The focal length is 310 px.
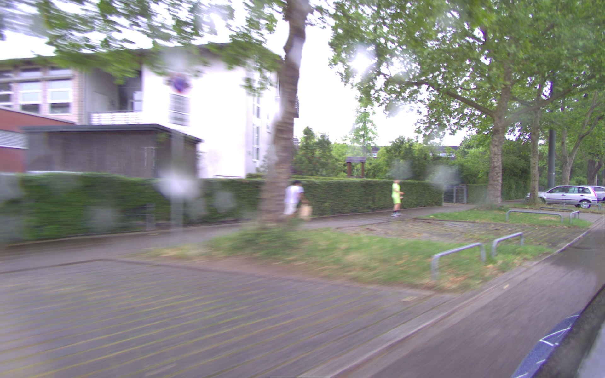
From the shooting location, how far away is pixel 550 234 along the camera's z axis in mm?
9917

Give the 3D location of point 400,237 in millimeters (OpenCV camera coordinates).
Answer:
(2662, 1307, 8182)

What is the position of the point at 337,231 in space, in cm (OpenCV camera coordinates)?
(110, 122, 873)

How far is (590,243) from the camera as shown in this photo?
866 centimetres

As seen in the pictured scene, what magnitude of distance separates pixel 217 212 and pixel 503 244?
25.5ft

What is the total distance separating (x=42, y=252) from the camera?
5.94 meters

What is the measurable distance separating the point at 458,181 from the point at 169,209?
72.6 ft

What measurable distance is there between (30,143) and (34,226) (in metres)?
5.43

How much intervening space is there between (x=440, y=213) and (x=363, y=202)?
10.8ft

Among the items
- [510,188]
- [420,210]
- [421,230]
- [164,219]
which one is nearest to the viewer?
[164,219]

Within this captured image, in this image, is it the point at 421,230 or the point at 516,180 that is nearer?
the point at 421,230

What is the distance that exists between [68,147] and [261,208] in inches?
313

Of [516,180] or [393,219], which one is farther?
[516,180]

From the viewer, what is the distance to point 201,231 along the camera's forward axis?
8.37m

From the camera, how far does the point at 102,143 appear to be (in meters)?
10.1

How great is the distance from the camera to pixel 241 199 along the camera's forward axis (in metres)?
10.2

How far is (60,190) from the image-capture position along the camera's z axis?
23.5 ft

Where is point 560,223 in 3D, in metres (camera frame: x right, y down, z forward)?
(10.07, 1.41, 12.02)

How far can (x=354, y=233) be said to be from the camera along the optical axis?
875cm

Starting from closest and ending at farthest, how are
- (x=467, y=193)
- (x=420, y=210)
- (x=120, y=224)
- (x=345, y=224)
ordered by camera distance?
(x=120, y=224), (x=345, y=224), (x=420, y=210), (x=467, y=193)

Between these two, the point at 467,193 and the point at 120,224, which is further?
the point at 467,193

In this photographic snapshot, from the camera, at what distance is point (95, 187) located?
759 centimetres

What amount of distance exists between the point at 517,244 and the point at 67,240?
33.5 ft
